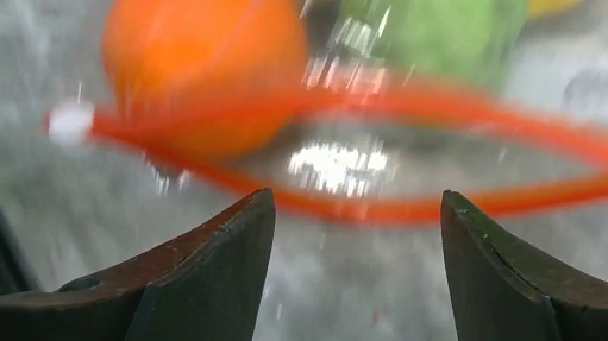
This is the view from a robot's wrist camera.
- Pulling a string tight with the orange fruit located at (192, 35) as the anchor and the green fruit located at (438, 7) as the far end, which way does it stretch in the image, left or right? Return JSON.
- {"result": "right"}
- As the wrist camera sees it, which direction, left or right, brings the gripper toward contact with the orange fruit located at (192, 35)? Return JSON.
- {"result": "left"}
